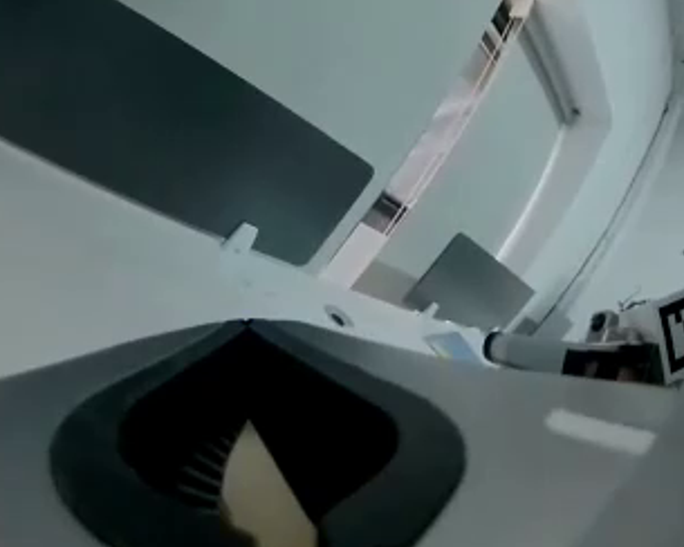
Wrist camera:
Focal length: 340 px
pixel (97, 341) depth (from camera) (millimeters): 253
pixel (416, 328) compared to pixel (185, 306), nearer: pixel (185, 306)
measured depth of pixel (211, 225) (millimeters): 516
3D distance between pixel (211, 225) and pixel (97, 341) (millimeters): 300
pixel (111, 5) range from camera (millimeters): 245
